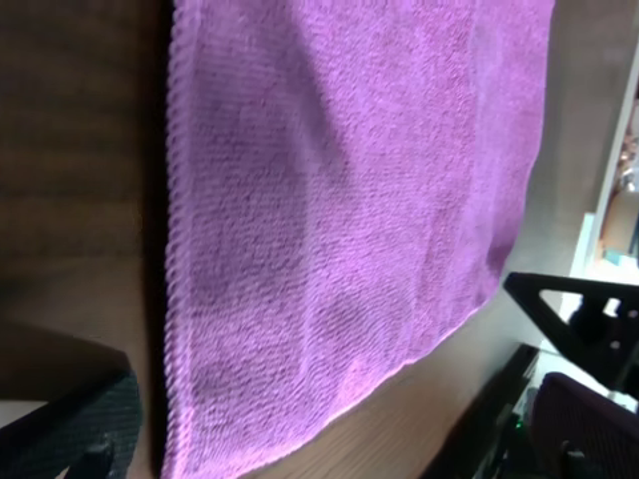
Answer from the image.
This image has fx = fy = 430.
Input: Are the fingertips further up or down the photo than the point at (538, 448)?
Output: up
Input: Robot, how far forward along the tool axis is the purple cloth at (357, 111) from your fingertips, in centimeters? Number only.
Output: 7.0
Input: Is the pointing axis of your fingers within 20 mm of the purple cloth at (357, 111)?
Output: no
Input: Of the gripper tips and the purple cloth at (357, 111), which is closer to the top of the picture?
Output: the purple cloth at (357, 111)
